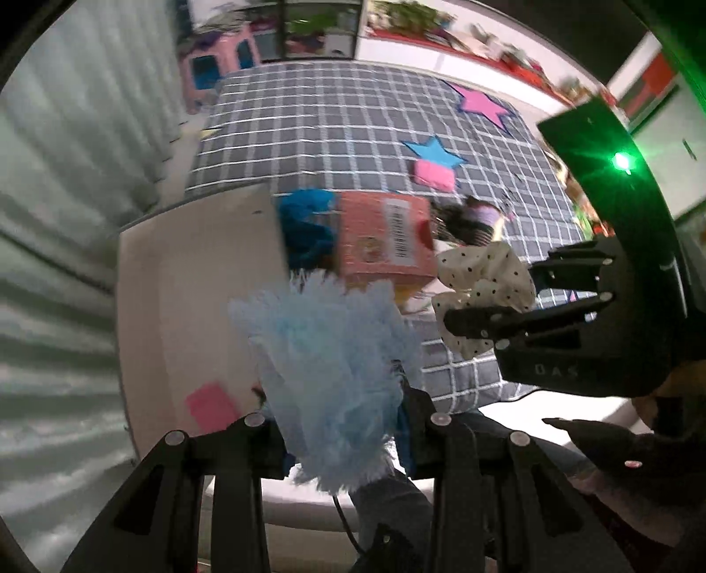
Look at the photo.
Q1. What's the range from the camera to the grey checked bed cover at (331, 132)? Answer in a sentence.
A1. That's 16.6in.

Q2. In this picture, how far from the camera is the open white box at (199, 287)? Answer in a sentence.
A2. The open white box at (199, 287) sits about 12.8in away.

Q3. What depth does the camera see pixel (542, 174) at? Answer in a sentence.
A3. Its depth is about 18.7in.

Q4. Looking at this photo, what's the depth of pixel (250, 392)? Tell me briefly.
A4. Approximately 11.7in.

Q5. is the camera less than 1.2in away from pixel (497, 437)
A5. No.

